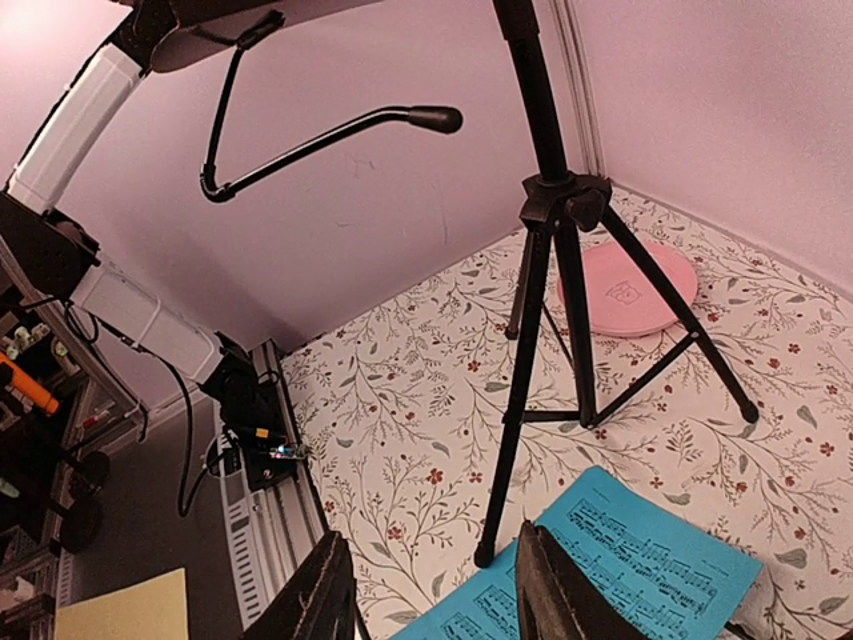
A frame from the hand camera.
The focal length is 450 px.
If the camera turned toward the blue sheet music and badly overshot, from which edge of the view would the blue sheet music leave, left or right?
A: right
B: left
B

Ignoring the half of the frame that the blue sheet music is missing from, which half remains to look at, left or right?
A: left
B: right
B

